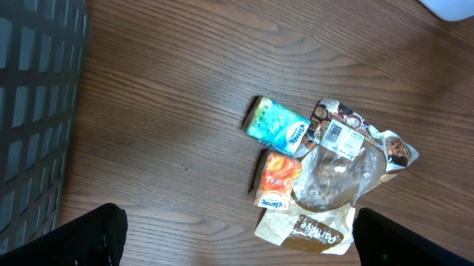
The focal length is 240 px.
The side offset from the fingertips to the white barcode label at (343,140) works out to 6 in to the right.
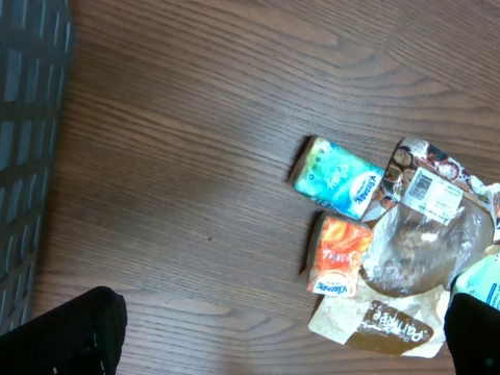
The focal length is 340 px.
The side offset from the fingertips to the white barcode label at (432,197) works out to 6 in to the right.
